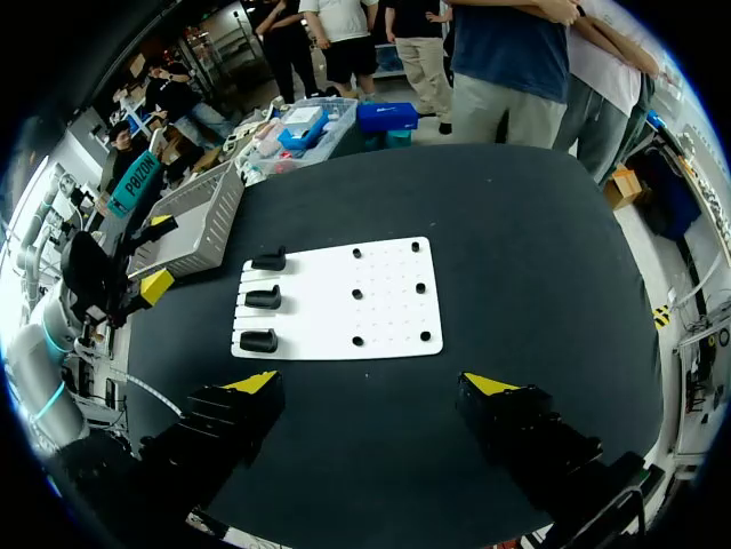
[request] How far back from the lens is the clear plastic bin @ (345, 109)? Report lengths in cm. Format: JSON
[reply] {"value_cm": 67.2}
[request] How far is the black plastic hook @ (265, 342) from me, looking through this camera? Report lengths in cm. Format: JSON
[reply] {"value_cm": 27.9}
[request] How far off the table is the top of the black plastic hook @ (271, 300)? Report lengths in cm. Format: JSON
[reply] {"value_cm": 3.9}
